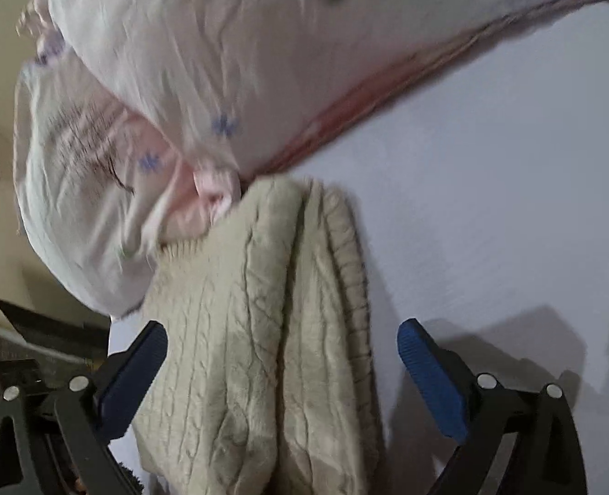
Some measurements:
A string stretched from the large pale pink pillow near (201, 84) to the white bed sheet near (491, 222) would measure 19.2 centimetres.
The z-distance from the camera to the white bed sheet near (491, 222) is 12.0 centimetres.
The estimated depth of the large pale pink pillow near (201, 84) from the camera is 15.7 centimetres.
